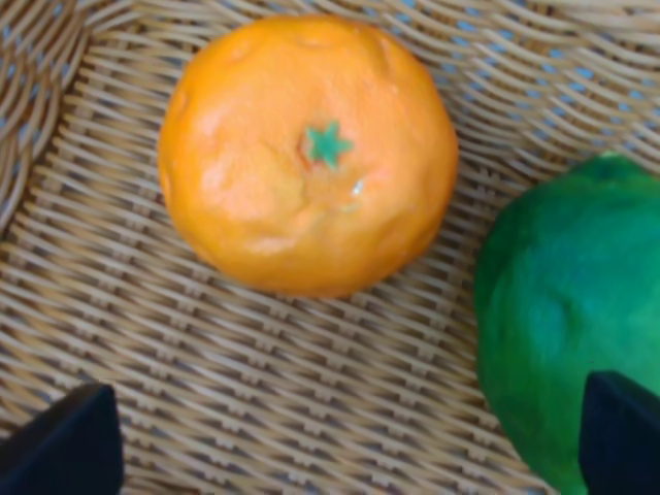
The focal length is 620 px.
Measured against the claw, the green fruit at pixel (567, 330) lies right.
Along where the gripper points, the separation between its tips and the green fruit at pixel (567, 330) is 26 mm.
